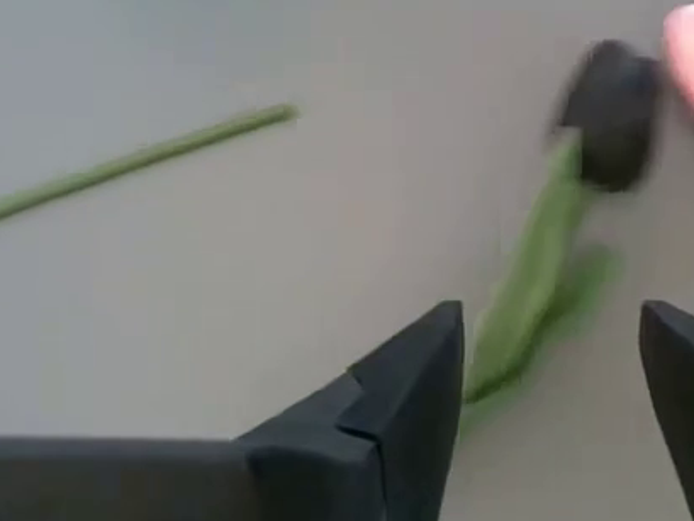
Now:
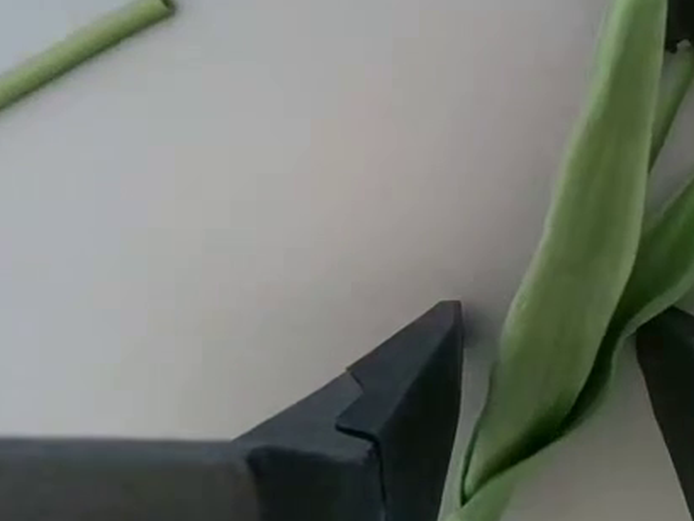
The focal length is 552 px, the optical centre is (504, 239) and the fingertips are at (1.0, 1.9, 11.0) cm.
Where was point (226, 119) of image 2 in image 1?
[312, 186]
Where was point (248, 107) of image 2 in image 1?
[328, 181]
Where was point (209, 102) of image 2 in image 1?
[303, 174]
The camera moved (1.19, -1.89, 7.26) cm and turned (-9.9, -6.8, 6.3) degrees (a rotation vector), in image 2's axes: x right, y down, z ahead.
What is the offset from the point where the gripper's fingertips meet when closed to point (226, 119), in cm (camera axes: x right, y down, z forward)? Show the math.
In image 1: (312, 186)
Lens distortion: small
With the camera's turn undone = (312, 186) rotated by (9.9, 6.8, -6.3) degrees = (369, 109)
Parallax in x = 369 - 226 = 143 px
Pixels from centre = 369 - 504 = -135 px
Depth = (focal length * move right - pixels from centre * move ahead) / parallax = (552 * 1.19 - (-135) * 7.26) / 143 = (656.88 - (-980.1)) / 143 = 1636.98 / 143 = 11.4 cm
Right of the camera = (x - centre x) * depth / focal length = (226 - 504) * 11.4 / 552 = -5.7 cm
Down from the camera = (y - centre y) * depth / focal length = (119 - 239) * 11.4 / 552 = -2.5 cm
Offset = (right, down, depth) - fingertips = (-5.7, -2.5, 11.4) - (1.0, 1.9, 11.0) = (-6.7, -4.4, 0.4) cm
Would closing now pinch that exact spot? no
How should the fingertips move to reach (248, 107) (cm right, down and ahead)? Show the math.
In image 1: (328, 181)
Lens distortion: small
With the camera's turn undone = (328, 181) rotated by (9.9, 6.8, -6.3) degrees = (383, 102)
Parallax in x = 383 - 248 = 135 px
Pixels from centre = 383 - 504 = -121 px
Depth = (focal length * move right - pixels from centre * move ahead) / parallax = (552 * 1.19 - (-121) * 7.26) / 135 = (656.88 - (-878.46)) / 135 = 1535.34 / 135 = 11.4 cm
Right of the camera = (x - centre x) * depth / focal length = (248 - 504) * 11.4 / 552 = -5.3 cm
Down from the camera = (y - centre y) * depth / focal length = (107 - 239) * 11.4 / 552 = -2.7 cm
Offset = (right, down, depth) - fingertips = (-5.3, -2.7, 11.4) - (1.0, 1.9, 11.0) = (-6.3, -4.6, 0.4) cm
Would closing now pinch that exact spot? no
